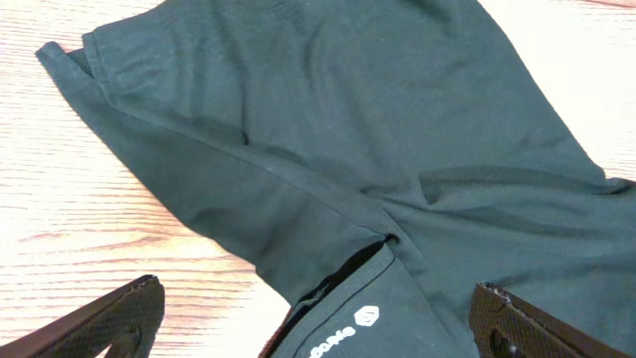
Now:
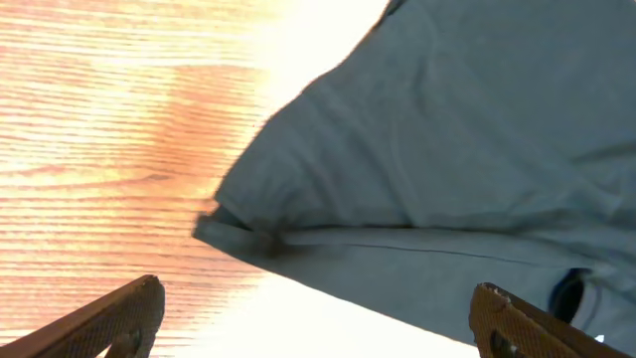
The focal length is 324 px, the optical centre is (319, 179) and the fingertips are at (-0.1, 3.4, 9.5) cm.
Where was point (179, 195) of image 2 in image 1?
[172, 255]
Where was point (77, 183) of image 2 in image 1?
[72, 248]
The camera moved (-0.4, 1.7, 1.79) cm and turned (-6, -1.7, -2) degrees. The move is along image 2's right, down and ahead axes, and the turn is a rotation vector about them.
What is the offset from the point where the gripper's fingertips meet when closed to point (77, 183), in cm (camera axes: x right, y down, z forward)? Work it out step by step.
Same point in image 1: (72, 248)
Lens distortion: small
Corrected for the turn = (72, 248) rotated by (6, 1.7, 2) degrees = (89, 204)
Disparity in y = 204 − 183 = 21 px
Pixels from centre = 204 − 179 = 25 px
Depth = (focal length × move down − pixels from centre × move ahead) / disparity = (324 × 1.7 − 25 × 1.79) / 21 = (550.8 − 44.75) / 21 = 506.05 / 21 = 24.1 cm
Right of the camera ≈ -18.3 cm
Down from the camera ≈ 0.3 cm
Offset = (right, down, depth) − fingertips = (-18.3, 0.3, 24.1) − (-0.1, 3.4, 9.5) = (-18.2, -3.1, 14.6) cm
Would the fingertips close on that exact spot? no
